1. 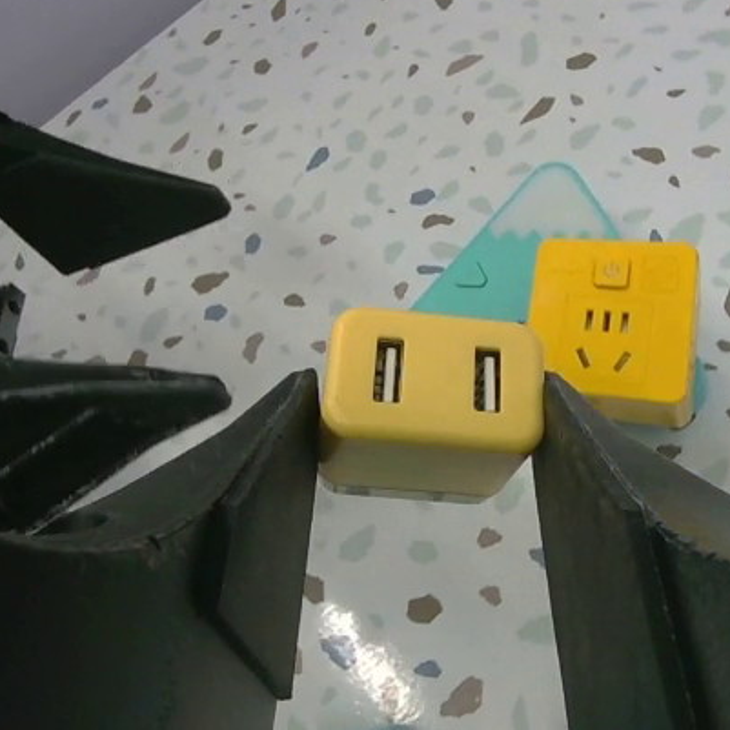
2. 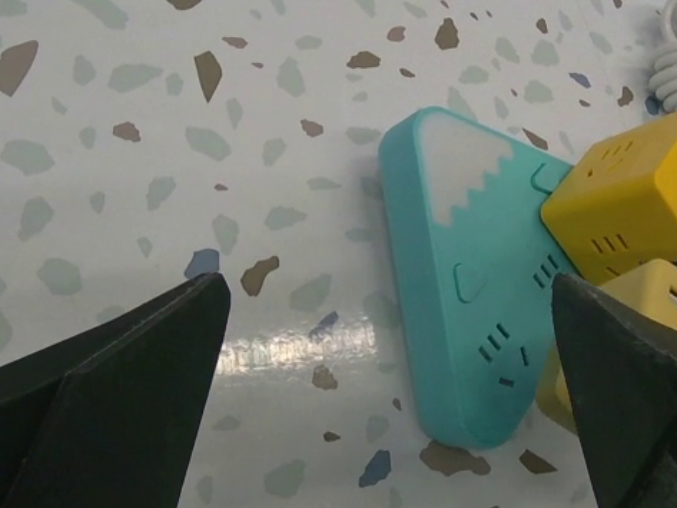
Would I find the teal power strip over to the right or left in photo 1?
Right

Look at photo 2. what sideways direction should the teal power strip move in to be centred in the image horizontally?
Left

